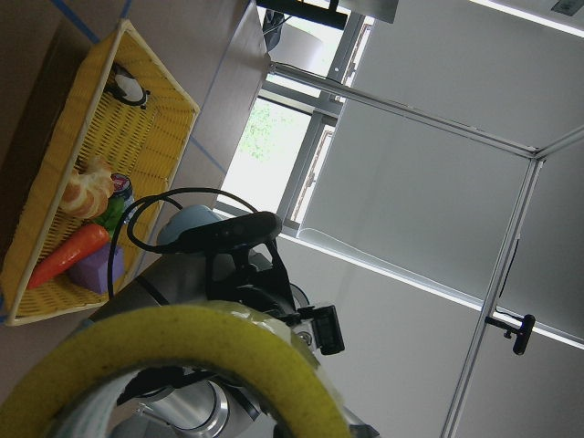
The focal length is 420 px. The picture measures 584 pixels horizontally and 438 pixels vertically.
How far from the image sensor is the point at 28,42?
463 millimetres

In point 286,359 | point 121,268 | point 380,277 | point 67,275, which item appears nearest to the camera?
point 286,359

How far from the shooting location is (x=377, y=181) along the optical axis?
8.224 feet

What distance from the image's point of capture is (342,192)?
2522mm

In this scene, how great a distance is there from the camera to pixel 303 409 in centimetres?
9.4

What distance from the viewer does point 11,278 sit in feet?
1.67

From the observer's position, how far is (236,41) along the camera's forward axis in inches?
41.73

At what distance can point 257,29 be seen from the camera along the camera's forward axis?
117.9 cm

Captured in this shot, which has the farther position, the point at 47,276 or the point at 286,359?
the point at 47,276

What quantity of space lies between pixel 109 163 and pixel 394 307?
2063 millimetres

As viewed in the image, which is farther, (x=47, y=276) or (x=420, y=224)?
(x=420, y=224)

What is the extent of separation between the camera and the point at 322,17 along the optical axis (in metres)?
1.12

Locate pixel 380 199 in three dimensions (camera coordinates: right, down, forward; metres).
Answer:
(0.525, -0.127, 2.501)

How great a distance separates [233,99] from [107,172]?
0.62 meters

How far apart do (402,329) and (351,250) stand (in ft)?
1.77

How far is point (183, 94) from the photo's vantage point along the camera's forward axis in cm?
71.0

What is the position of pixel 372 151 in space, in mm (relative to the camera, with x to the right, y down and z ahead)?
(479, -409, 2515)

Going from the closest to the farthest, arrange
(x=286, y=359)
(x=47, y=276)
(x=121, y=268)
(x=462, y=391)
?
(x=286, y=359)
(x=47, y=276)
(x=121, y=268)
(x=462, y=391)

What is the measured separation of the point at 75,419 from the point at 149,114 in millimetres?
706

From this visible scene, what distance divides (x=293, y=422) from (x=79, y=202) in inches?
22.31

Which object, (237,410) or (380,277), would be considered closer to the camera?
(237,410)

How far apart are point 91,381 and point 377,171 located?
2498 mm

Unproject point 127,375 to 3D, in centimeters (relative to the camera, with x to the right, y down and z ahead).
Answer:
(-3.8, 3.6, 9.8)
